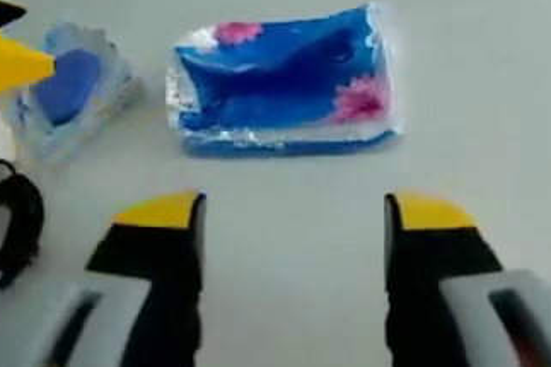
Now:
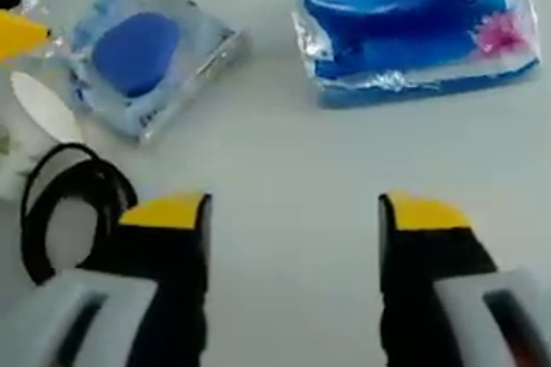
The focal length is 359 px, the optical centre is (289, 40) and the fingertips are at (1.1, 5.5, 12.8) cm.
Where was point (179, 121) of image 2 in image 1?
[80, 153]
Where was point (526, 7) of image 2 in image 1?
[385, 74]
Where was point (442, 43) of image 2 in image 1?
[303, 103]
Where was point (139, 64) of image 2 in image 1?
[66, 95]
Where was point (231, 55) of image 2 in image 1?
[125, 99]
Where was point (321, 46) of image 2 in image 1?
[188, 99]
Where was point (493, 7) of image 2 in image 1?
[363, 69]
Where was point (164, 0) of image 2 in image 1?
[96, 39]
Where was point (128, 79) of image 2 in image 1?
[57, 108]
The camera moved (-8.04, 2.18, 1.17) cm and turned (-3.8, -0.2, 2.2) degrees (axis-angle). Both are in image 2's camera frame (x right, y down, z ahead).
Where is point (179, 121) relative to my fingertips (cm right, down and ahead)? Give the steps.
Same point in image 1: (80, 153)
Lens distortion: too large to triangulate
Depth ≈ 22.6 cm
Right of the camera ≈ -7.4 cm
Down from the camera ≈ 5.4 cm
From the fingertips = (right, down, depth) - fingertips = (-7.4, 5.4, 22.6) - (1.1, 5.5, 12.8) = (-8.5, -0.1, 9.8) cm
Would closing now pinch that exact spot? no
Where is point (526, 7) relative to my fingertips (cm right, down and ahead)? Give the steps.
Same point in image 1: (385, 74)
Lens distortion: too large to triangulate
Depth ≈ 19.0 cm
Right of the camera ≈ 14.9 cm
Down from the camera ≈ -2.0 cm
From the fingertips = (right, down, depth) - fingertips = (14.9, -2.0, 19.0) - (1.1, 5.5, 12.8) = (13.8, -7.5, 6.2) cm
Would closing now pinch that exact spot? no
